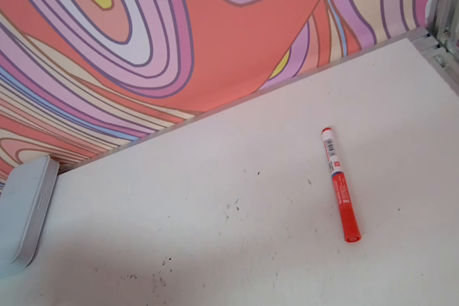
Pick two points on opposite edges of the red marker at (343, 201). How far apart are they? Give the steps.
True size ≈ 14.7 cm
Edges: (323, 128), (354, 242)
Size in pixels = √((354 - 323)² + (242 - 128)²) = 118 px
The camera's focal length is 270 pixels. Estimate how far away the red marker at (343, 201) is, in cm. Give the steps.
Distance from the camera = focal length × true size / size in pixels = 270 × 14.7 / 118 = 33.6 cm
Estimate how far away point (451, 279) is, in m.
0.246
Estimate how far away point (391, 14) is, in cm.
41.3
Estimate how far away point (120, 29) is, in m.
0.385
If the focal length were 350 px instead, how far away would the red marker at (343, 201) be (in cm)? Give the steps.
Distance from the camera = focal length × true size / size in pixels = 350 × 14.7 / 118 = 43.6 cm
